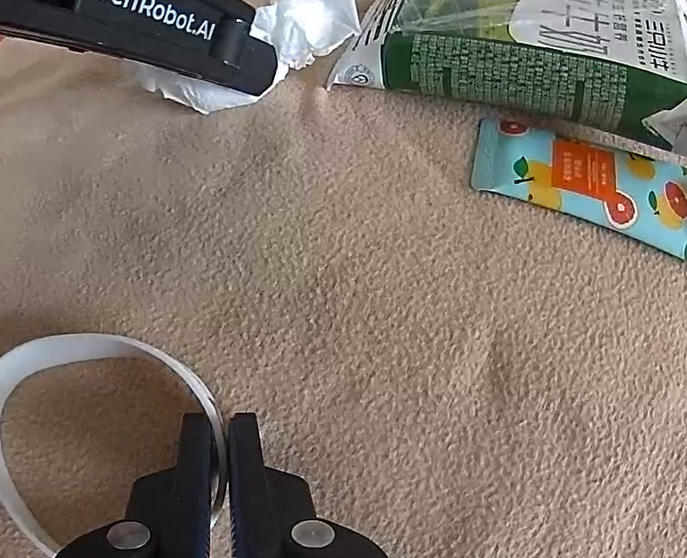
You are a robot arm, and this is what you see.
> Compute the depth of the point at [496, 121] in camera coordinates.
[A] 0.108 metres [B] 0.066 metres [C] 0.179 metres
C
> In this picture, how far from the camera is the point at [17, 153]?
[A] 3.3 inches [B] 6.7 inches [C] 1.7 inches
B
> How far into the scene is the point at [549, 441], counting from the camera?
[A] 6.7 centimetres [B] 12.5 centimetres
B
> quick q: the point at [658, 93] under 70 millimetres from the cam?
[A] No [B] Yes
A
